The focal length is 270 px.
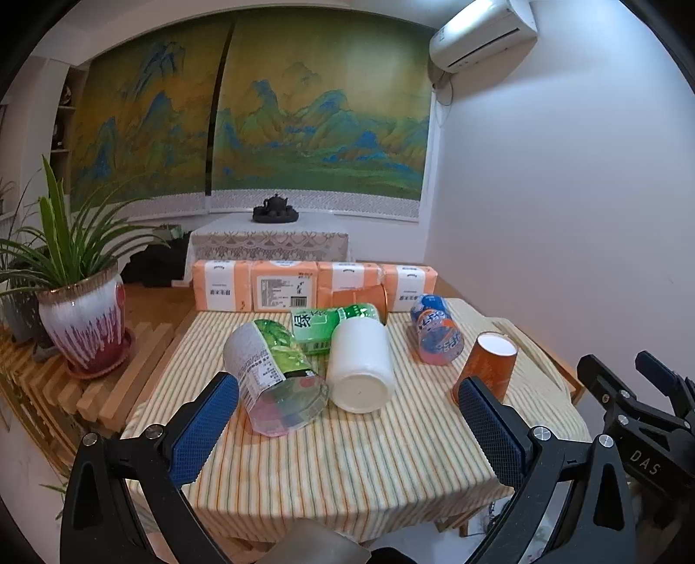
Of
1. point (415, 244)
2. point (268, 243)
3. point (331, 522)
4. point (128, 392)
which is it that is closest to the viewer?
point (331, 522)

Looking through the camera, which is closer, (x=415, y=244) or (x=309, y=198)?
(x=309, y=198)

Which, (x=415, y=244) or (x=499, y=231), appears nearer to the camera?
(x=499, y=231)

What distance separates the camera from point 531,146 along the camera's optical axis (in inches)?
33.26

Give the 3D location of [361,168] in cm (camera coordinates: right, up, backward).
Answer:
(8.4, 85.8, -166.1)

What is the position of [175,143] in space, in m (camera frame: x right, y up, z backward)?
(-1.200, 1.048, -1.338)

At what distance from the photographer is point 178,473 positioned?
2.05 inches

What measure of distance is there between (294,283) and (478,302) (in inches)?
47.27

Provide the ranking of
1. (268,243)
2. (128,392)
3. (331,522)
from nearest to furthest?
(331,522), (128,392), (268,243)

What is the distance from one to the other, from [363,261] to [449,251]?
24.44 inches

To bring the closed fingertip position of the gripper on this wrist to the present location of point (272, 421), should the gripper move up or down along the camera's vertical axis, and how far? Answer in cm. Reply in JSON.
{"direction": "down", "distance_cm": 8.2}

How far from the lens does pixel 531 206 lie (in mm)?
926

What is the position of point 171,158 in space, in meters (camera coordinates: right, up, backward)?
(-1.232, 0.953, -1.373)

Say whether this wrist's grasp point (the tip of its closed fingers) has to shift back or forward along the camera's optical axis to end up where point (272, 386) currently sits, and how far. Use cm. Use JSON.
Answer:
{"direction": "forward", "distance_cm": 7.0}

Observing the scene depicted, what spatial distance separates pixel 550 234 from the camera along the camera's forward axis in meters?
0.83

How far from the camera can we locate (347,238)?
1.12 meters

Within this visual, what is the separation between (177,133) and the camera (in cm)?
130.9

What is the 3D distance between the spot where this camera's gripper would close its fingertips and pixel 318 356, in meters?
0.24

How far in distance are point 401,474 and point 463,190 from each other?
1608 mm

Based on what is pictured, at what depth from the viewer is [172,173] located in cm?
142.3

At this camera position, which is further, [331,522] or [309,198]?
[309,198]

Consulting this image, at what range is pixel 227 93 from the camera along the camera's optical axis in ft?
4.18

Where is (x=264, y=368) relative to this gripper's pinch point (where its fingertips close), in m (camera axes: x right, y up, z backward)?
(-0.072, -0.028, -0.086)

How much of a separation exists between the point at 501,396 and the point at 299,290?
353 millimetres

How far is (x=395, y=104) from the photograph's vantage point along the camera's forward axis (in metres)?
1.49

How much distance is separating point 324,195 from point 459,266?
3.245 ft

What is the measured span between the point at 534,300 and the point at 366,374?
1039 millimetres
